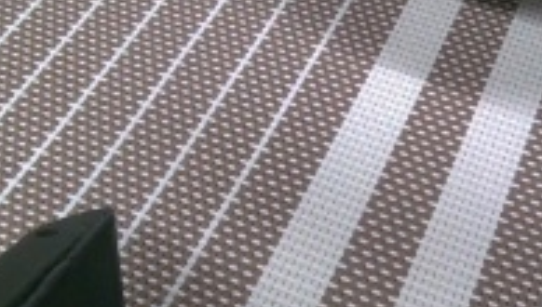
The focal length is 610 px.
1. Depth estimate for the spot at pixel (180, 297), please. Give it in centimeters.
Close to 10.3 cm.
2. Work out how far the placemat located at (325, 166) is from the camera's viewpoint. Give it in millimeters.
It's about 114 mm away.
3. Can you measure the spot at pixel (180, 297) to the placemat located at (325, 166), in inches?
Around 1.4 in.
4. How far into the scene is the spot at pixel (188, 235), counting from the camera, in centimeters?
10.9 cm or so.
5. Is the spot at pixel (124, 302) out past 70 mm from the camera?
yes
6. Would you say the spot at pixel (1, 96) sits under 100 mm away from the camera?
no
